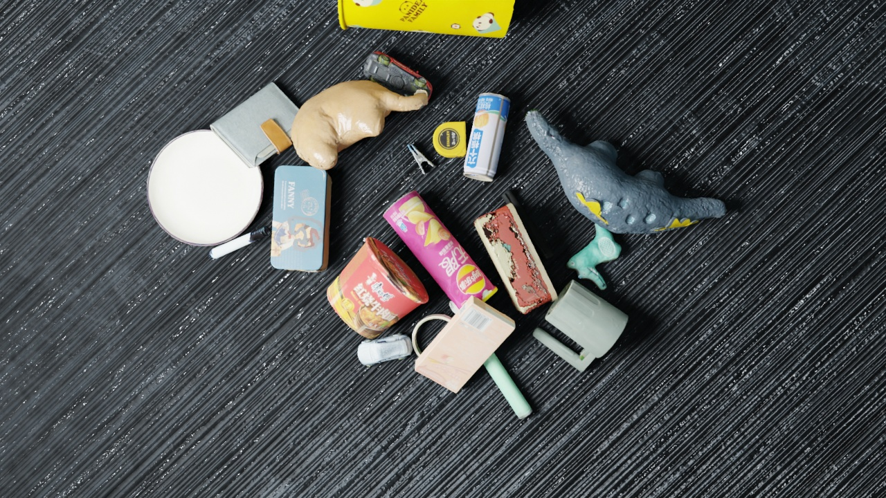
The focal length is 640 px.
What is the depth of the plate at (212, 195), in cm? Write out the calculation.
Edge pixels: (147, 187), (263, 187)
Real span: about 19.3 cm
Apparent span = 263 - 147 = 116 px
Depth = focal length * real span / apparent span = 640 * 19.3 / 116 = 106.5 cm
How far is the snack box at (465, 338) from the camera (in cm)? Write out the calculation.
Edge pixels: (492, 307), (428, 378)
Real span: about 15.1 cm
Apparent span = sqrt((492 - 428)^2 + (378 - 307)^2) = 96 px
Depth = focal length * real span / apparent span = 640 * 15.1 / 96 = 100.7 cm
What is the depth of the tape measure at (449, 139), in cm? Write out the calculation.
Edge pixels: (449, 121), (449, 158)
Real span: about 6.0 cm
Apparent span = 158 - 121 = 37 px
Depth = focal length * real span / apparent span = 640 * 6.0 / 37 = 103.8 cm
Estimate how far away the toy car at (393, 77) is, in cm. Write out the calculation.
Edge pixels: (365, 61), (432, 92)
Real span: about 12.2 cm
Apparent span = sqrt((432 - 365)^2 + (92 - 61)^2) = 74 px
Depth = focal length * real span / apparent span = 640 * 12.2 / 74 = 105.5 cm
